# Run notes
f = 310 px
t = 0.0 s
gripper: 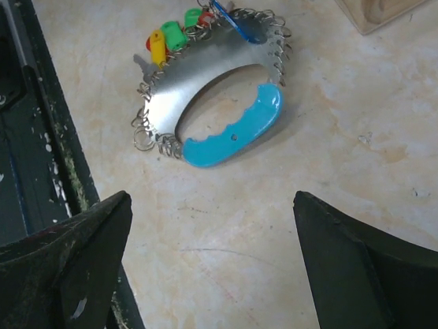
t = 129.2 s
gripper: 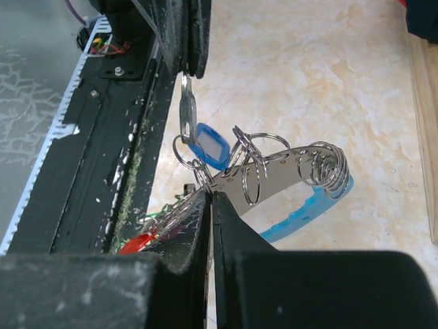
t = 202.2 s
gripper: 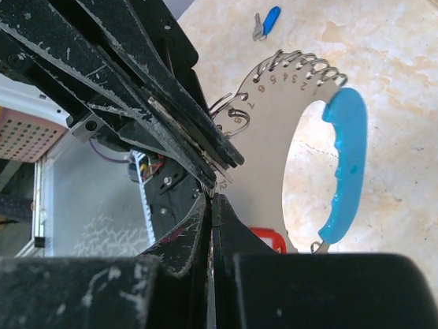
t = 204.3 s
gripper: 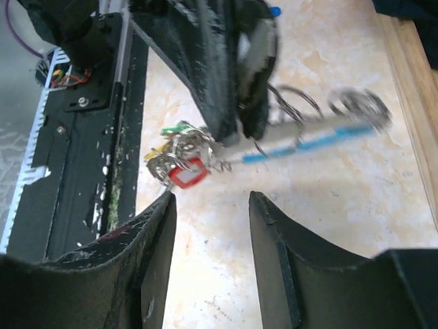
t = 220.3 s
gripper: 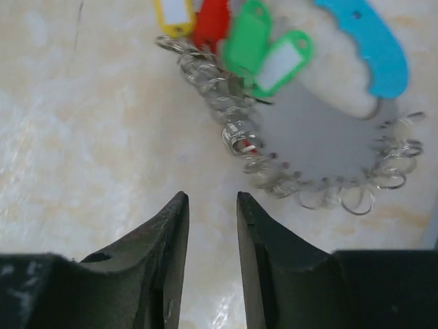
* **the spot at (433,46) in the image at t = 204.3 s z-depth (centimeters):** 35.9
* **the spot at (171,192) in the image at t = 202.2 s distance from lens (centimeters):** 51.8
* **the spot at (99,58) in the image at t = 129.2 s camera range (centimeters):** 49.6
